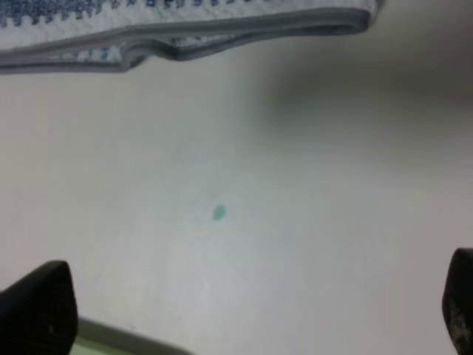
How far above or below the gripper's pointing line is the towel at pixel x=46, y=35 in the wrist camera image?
up by 5.6 centimetres
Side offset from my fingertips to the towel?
left by 9.0 centimetres
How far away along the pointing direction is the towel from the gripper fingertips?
11.3 centimetres
